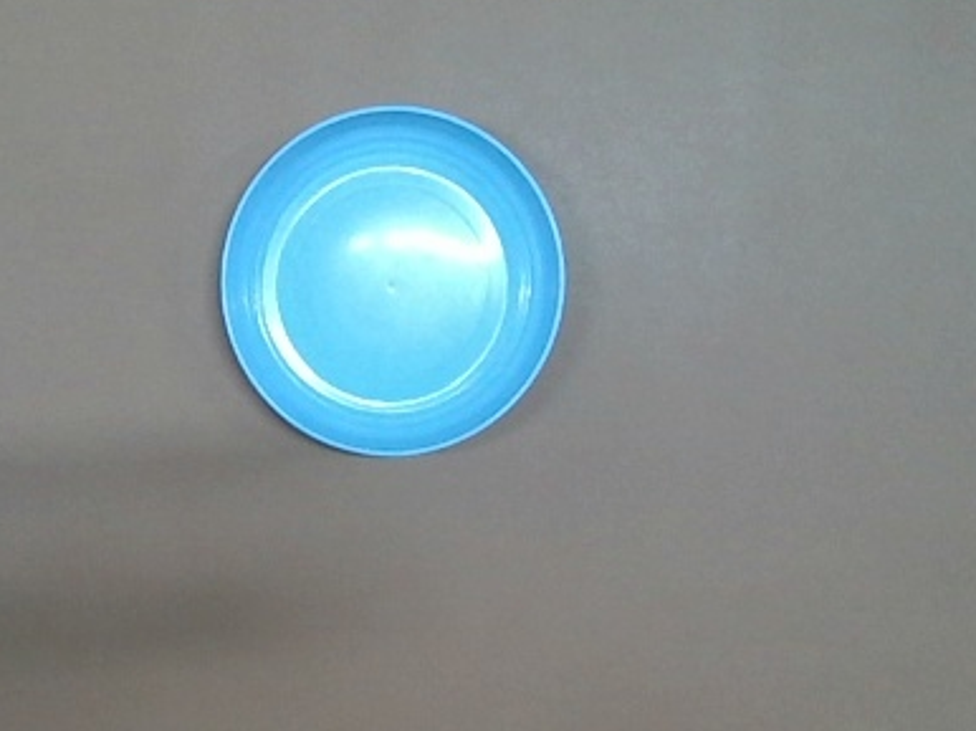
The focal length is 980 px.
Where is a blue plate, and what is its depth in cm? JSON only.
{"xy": [393, 266], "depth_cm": 58.0}
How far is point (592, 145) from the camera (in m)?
0.569
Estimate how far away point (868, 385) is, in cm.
59.1
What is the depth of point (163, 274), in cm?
58.6
